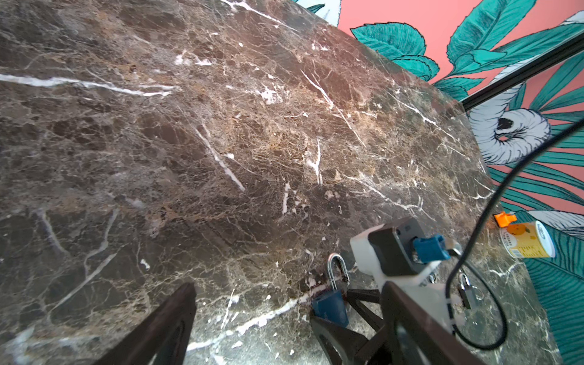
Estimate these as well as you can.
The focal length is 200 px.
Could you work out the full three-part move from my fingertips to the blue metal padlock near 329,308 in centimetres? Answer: 4.9 cm right, then 13.1 cm down, then 7.6 cm forward.
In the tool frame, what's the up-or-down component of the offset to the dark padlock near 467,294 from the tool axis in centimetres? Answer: 23.8 cm down.
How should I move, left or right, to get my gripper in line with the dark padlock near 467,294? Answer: Right.
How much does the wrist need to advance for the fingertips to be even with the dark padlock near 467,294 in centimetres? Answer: 16.2 cm.
